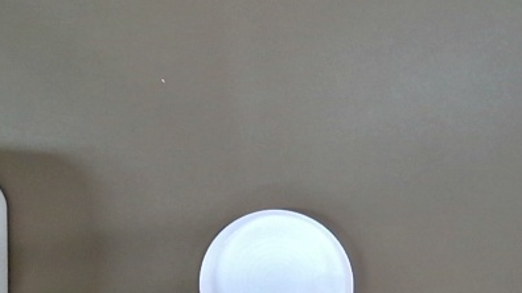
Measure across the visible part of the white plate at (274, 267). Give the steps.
True size ~ 18.3 cm
Opposite edges: (200, 285), (352, 285)
Size in pixels = 352 - 200 = 152 px
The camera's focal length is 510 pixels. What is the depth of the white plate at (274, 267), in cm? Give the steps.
Depth = focal length * true size / size in pixels = 510 * 18.3 / 152 = 61.4 cm
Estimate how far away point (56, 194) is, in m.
0.631
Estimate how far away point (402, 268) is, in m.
0.620
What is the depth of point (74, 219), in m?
0.633
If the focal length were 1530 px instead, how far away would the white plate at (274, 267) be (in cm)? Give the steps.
Depth = focal length * true size / size in pixels = 1530 * 18.3 / 152 = 184.2 cm
